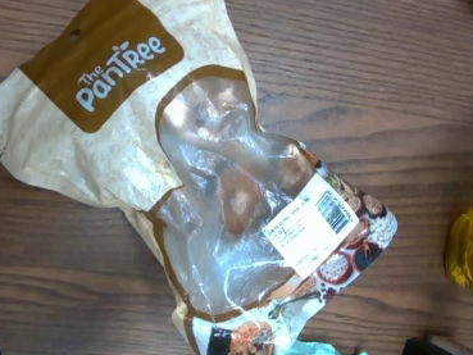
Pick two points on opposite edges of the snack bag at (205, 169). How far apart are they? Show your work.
Real size ≈ 21.0 cm
Endpoints: (64, 32), (333, 294)
Size in pixels = √((333 - 64)² + (294 - 32)²) = 376 px
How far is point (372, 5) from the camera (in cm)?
27.0
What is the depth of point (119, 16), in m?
0.213
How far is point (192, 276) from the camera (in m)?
0.223
